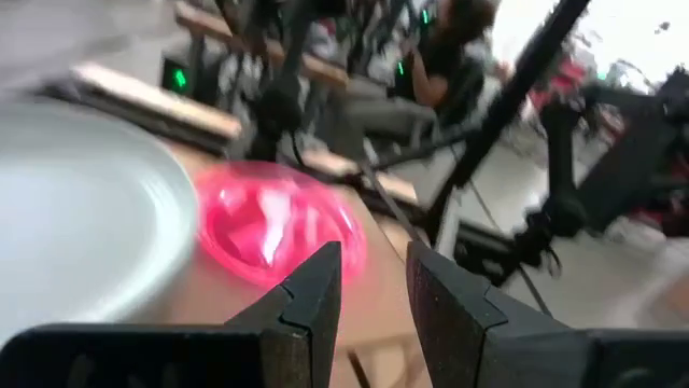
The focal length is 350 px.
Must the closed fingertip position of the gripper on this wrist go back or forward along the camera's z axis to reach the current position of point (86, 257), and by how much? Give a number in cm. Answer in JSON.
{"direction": "forward", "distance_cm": 8.9}

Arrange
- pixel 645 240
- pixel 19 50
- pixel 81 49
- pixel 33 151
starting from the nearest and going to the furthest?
pixel 33 151, pixel 19 50, pixel 81 49, pixel 645 240

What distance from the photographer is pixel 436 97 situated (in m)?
2.042

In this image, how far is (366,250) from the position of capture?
1.140 ft

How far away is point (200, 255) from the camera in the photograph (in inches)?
10.19

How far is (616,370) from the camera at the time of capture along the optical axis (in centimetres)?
3.6

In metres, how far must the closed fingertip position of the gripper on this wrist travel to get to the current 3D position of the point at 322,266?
0.030

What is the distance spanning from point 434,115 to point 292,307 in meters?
2.100

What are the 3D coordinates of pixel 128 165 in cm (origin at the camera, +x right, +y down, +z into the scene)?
(-15.6, -2.3, 24.8)

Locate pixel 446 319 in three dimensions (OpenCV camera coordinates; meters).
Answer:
(0.021, 0.026, 0.075)

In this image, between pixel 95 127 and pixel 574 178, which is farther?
pixel 574 178

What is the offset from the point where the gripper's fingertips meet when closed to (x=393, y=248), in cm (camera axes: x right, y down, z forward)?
(3.9, 3.5, 26.0)

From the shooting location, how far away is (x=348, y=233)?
1.072ft

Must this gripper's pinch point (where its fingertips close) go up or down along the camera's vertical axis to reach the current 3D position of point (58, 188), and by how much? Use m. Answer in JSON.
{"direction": "up", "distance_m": 0.025}

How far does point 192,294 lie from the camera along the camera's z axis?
23.0cm

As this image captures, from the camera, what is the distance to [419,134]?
2.048m

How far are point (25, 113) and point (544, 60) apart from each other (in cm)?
63.0

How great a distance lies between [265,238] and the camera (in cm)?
29.4

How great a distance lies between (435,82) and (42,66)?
255.5 cm

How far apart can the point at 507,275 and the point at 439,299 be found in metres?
0.788

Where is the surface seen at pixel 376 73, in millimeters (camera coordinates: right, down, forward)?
(177, -741, 2096)

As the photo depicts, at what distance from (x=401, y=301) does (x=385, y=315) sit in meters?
0.026

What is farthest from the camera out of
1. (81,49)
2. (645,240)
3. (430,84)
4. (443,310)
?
(645,240)

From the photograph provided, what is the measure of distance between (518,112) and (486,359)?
0.616 meters

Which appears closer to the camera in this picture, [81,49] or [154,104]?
[154,104]

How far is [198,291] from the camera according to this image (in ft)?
0.767

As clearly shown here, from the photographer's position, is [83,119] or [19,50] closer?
[83,119]
